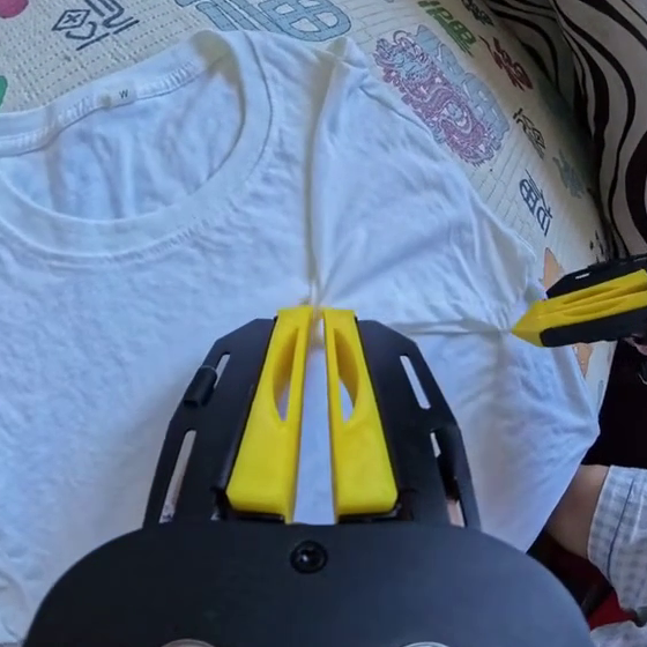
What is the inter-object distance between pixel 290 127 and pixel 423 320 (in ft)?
0.586

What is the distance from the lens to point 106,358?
15.8 centimetres

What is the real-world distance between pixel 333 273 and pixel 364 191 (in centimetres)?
7.2

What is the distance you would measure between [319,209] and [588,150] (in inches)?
28.16

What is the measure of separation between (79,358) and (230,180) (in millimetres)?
142

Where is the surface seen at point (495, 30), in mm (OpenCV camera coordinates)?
(342, -566, 419)

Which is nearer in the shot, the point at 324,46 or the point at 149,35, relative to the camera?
the point at 149,35

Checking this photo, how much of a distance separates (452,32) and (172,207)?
1.590 feet

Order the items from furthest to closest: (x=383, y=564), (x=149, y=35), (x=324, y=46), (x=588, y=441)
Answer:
(x=588, y=441)
(x=324, y=46)
(x=149, y=35)
(x=383, y=564)

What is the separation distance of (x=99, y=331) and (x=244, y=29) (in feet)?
0.877

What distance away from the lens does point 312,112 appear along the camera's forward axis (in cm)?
22.1

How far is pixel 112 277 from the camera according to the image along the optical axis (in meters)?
0.160

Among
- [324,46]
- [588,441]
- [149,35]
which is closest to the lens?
[149,35]

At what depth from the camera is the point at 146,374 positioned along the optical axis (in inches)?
6.54

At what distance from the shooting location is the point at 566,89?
18.23 inches

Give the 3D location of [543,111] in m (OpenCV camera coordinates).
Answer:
(0.403, -0.376, 0.429)

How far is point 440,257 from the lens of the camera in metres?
0.261

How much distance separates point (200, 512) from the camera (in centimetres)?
5.9

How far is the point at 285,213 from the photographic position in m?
0.207

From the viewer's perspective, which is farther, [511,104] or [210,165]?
[511,104]

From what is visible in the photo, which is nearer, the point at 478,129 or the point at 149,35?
the point at 149,35

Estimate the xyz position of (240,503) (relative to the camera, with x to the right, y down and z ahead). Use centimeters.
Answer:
(-1.7, 3.9, 6.3)

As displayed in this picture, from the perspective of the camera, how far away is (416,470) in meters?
0.068
